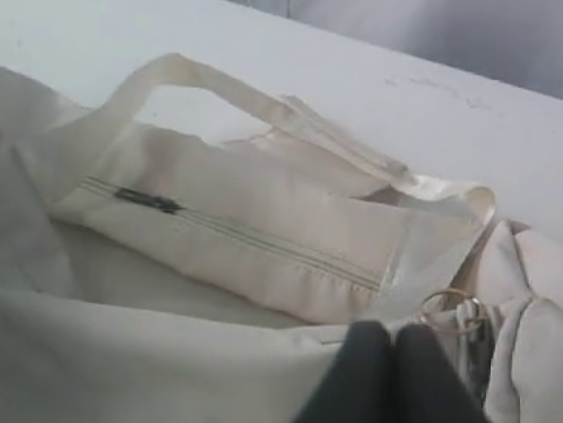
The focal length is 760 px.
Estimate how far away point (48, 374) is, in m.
0.375
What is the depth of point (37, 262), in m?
0.425
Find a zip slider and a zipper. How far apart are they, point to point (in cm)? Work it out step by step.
Zip slider: pixel (154, 202), depth: about 45.5 cm
Zipper: pixel (266, 242), depth: about 44.8 cm
Offset across the image: about 7.2 cm
Depth offset = 45.5 - 44.8 = 0.7 cm
Total distance = sqrt(offset across the image^2 + depth offset^2) = sqrt(7.2^2 + 0.7^2) = 7.2 cm
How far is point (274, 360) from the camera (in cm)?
33.4
